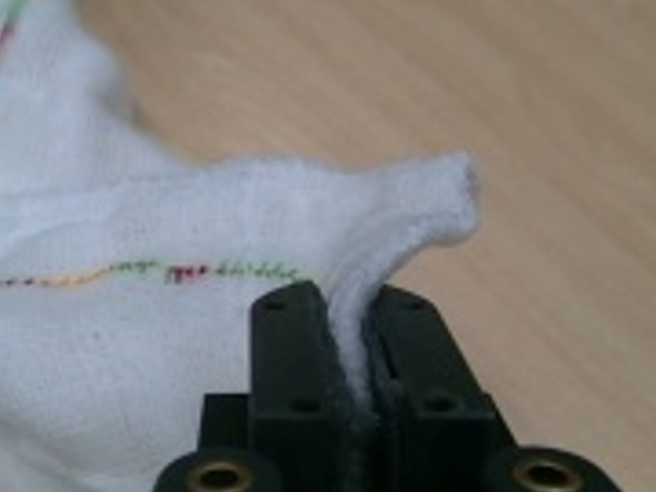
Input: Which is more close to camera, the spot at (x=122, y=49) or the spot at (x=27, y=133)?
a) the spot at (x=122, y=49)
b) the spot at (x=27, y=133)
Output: b
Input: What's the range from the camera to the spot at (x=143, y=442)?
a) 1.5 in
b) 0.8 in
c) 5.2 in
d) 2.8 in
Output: c
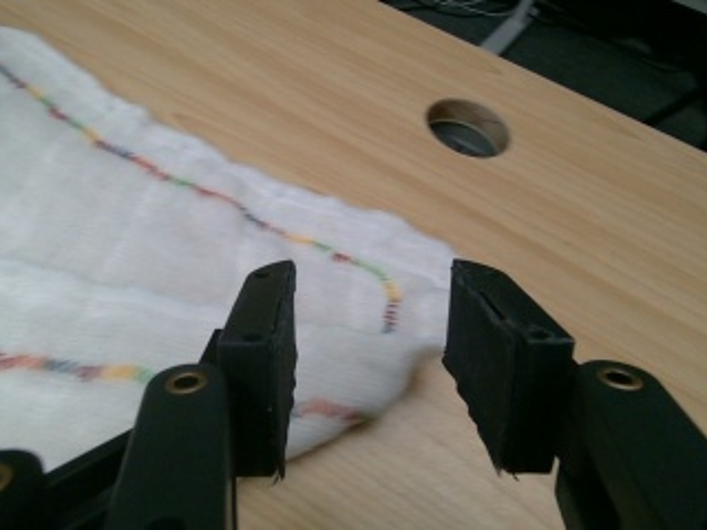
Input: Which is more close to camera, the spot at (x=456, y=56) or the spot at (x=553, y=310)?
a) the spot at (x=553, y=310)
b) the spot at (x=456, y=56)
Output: a
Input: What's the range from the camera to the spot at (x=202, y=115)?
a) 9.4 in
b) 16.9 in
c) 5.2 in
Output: a
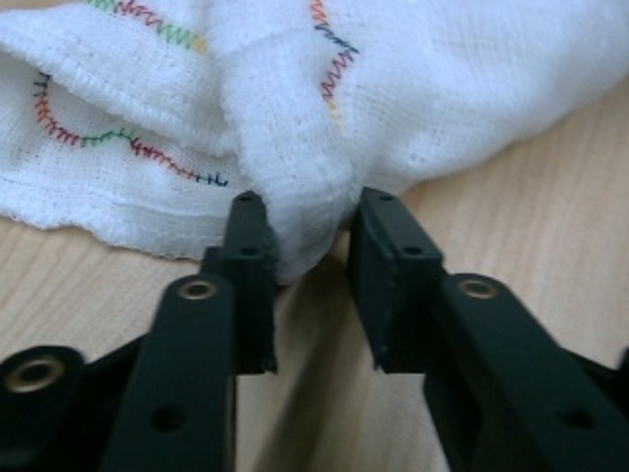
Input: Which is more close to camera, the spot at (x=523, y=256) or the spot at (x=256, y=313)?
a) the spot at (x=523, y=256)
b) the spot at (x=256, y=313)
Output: b
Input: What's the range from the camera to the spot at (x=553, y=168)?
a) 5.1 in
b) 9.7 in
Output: a
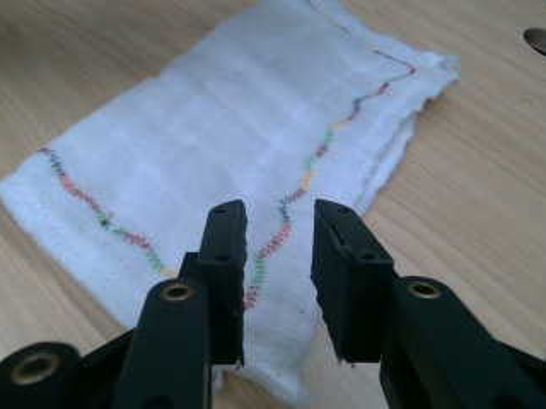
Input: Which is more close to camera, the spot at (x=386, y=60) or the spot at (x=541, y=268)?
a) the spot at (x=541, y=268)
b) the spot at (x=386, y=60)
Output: a
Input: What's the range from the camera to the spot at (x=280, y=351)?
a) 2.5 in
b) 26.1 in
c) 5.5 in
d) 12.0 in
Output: c
